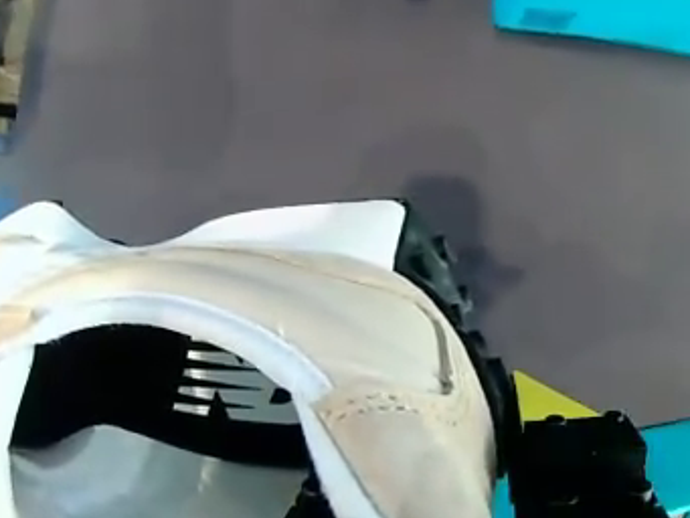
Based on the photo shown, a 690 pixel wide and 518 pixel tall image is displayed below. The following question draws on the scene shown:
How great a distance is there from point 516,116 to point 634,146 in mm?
114

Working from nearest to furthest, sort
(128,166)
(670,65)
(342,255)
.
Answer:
1. (342,255)
2. (670,65)
3. (128,166)

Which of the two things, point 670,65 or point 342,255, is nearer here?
point 342,255

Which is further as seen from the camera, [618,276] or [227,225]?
[618,276]

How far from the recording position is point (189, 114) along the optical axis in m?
0.391

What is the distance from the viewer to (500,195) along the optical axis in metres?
0.341

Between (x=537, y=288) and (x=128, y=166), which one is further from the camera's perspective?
(x=128, y=166)

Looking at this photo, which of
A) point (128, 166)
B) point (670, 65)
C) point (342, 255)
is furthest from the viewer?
point (128, 166)

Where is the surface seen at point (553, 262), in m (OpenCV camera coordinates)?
(0.181, 0.005, 0.342)

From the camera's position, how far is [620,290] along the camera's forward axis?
333 millimetres

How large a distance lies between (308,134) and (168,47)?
0.636ft

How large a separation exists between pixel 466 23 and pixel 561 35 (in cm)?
8.6

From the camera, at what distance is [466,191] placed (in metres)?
0.347

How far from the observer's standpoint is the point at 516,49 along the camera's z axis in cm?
31.2

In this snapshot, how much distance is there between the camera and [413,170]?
0.353 meters

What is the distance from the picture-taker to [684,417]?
13.45 inches

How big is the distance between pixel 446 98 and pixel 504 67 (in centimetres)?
5.8

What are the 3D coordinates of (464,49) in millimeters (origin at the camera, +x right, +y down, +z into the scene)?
(94, -179, 323)

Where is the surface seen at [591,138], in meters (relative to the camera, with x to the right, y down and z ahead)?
(0.209, -0.105, 0.312)

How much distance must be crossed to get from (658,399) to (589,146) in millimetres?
283

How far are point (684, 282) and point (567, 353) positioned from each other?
140 mm

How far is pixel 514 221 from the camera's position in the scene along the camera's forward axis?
13.48 inches

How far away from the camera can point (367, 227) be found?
122 millimetres
